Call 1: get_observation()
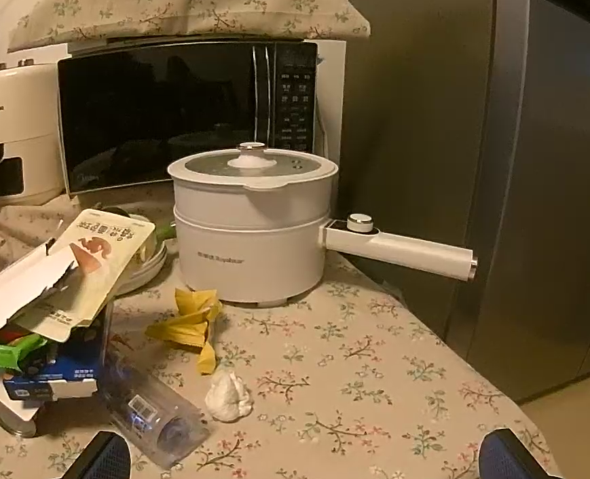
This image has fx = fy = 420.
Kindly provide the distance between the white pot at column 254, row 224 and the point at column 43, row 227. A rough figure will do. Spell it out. Forty-six centimetres
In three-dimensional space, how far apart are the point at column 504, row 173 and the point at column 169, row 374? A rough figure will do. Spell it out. Fifty centimetres
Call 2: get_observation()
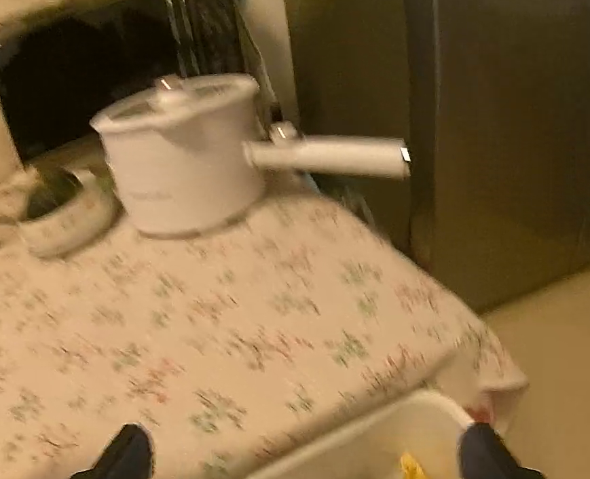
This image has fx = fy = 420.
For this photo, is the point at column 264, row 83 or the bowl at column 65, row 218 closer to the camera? The bowl at column 65, row 218
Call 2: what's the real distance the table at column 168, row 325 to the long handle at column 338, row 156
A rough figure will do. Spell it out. Twenty-eight centimetres
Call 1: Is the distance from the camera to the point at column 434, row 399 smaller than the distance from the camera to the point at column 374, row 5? Yes
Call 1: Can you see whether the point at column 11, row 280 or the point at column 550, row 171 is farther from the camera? The point at column 550, row 171
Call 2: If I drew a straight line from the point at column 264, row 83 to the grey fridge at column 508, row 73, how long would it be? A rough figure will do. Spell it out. Forty-five centimetres
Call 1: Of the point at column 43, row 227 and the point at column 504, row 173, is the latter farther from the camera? No
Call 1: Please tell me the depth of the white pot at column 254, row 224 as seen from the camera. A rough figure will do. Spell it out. Fifty-one centimetres
